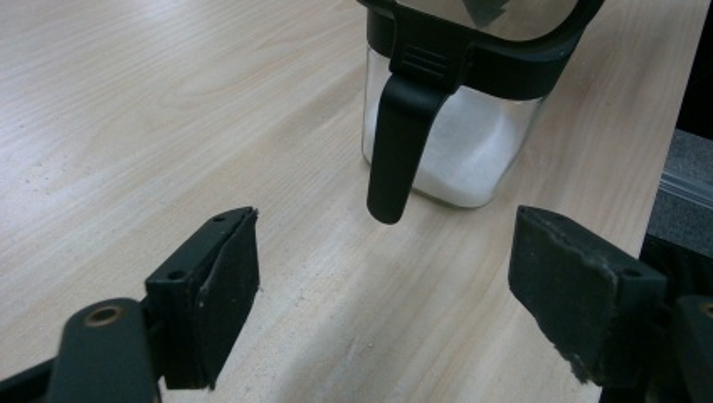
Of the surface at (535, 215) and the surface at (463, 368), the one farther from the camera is the surface at (463, 368).
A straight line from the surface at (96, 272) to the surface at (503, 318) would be 17.1 centimetres long.
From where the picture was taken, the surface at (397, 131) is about 11.9 centimetres away.
